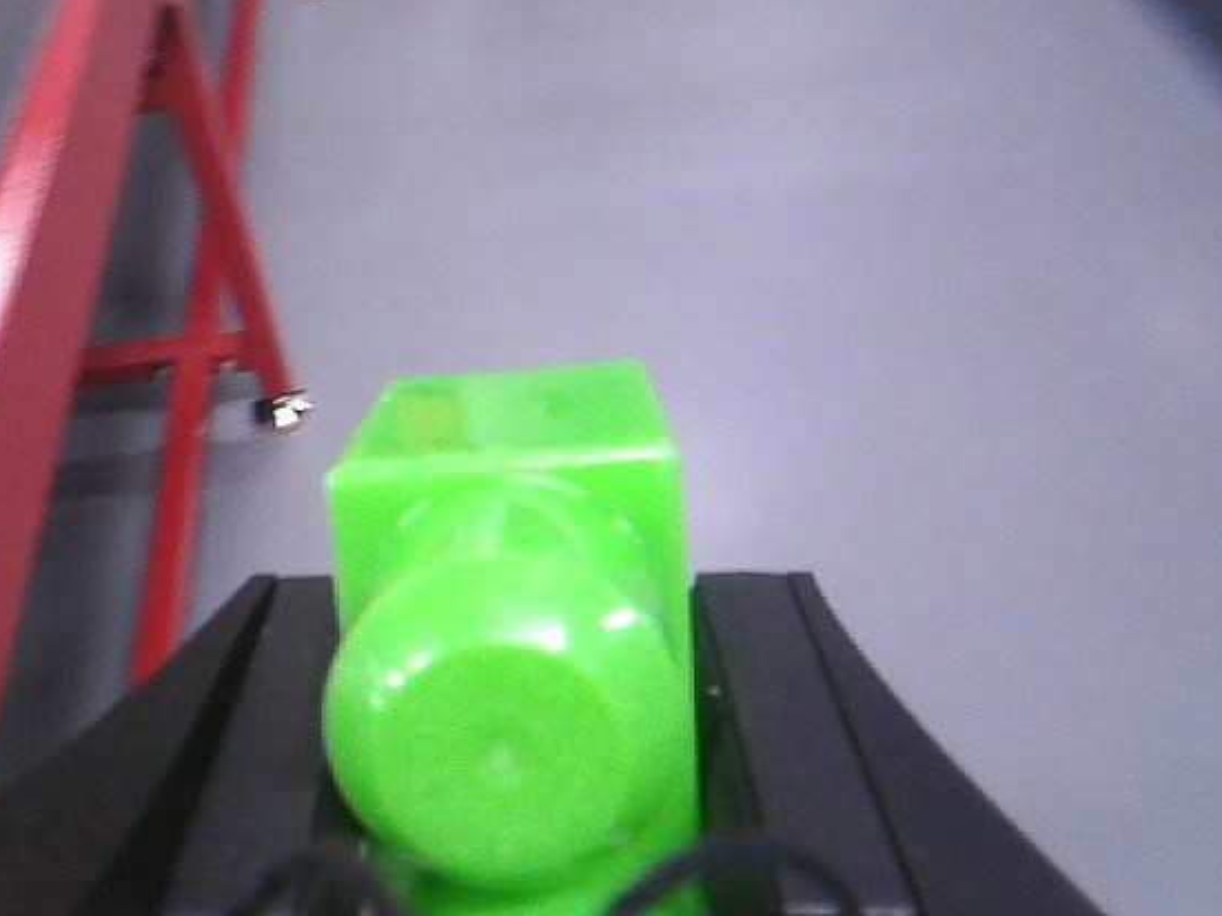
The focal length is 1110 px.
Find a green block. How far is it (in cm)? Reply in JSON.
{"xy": [511, 728], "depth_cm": 9.1}
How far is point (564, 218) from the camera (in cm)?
182.4
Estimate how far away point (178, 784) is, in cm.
9.1
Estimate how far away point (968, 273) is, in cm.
171.7
